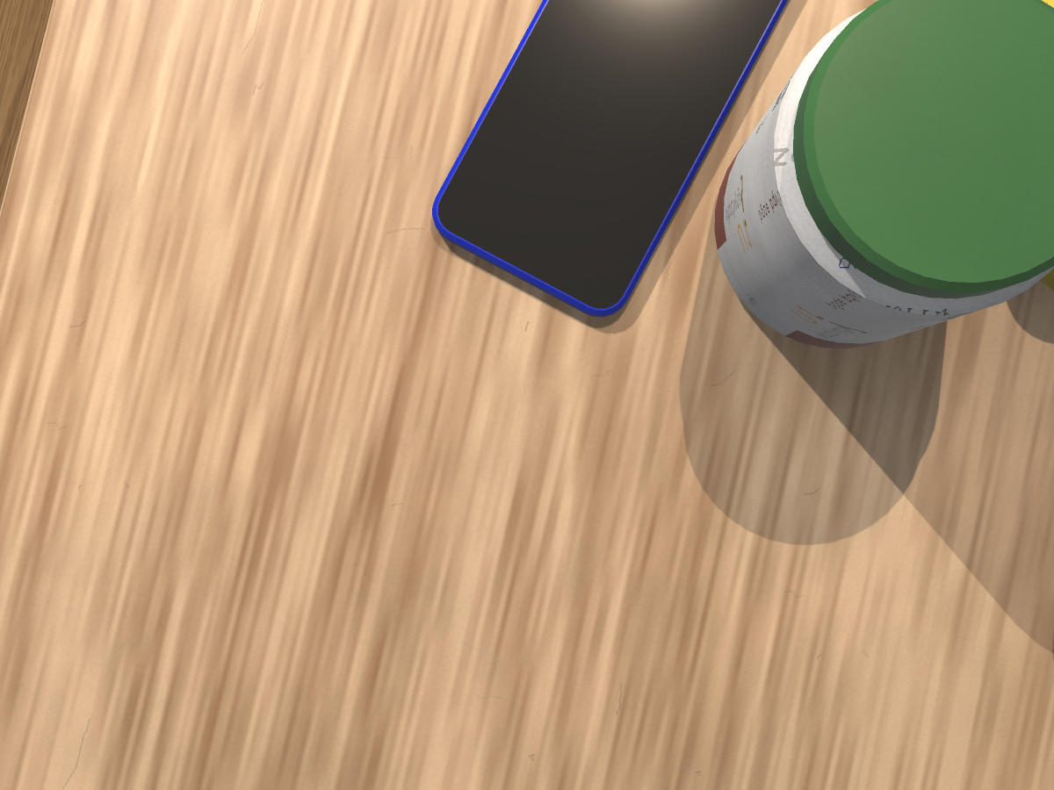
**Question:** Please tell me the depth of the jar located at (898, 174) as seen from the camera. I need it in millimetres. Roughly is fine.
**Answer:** 279

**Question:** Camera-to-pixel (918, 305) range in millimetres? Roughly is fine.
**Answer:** 296

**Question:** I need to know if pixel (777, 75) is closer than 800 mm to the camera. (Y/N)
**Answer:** Y

